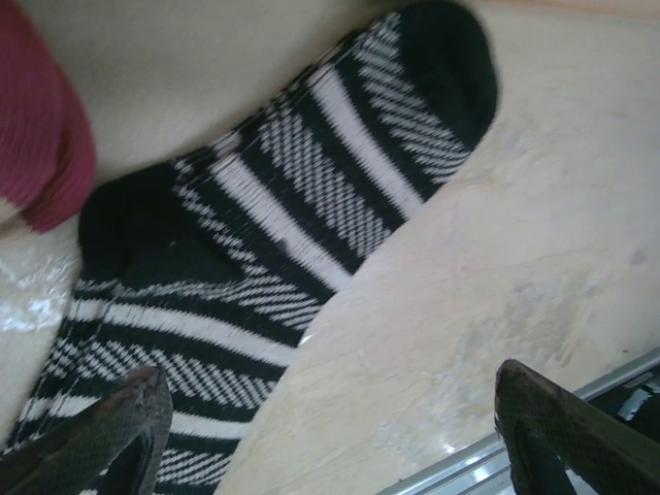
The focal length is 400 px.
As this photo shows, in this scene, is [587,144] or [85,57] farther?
[587,144]

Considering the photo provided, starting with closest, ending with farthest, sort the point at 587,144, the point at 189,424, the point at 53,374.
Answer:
the point at 53,374 < the point at 189,424 < the point at 587,144

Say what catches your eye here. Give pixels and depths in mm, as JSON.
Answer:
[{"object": "striped sock", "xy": [309, 206], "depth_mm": 160}, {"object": "table", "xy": [536, 258], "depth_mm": 259}]

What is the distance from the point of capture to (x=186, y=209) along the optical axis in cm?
13.9

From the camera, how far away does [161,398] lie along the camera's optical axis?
0.088m

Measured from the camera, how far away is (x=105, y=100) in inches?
4.94

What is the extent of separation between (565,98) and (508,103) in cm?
4.4

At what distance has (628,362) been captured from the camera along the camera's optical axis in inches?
15.20

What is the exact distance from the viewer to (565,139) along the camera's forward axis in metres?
0.230

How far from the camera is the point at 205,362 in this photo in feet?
0.541

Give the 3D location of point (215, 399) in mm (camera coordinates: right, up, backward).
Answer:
(-48, -67, -173)

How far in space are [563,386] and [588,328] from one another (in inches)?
2.24

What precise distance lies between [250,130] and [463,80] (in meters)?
0.085

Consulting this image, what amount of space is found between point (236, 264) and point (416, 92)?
96 mm

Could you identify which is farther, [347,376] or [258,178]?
[347,376]

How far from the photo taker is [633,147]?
264 millimetres

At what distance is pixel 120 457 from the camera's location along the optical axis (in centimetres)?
8.3

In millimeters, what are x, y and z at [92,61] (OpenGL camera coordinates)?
(-71, 56, -120)
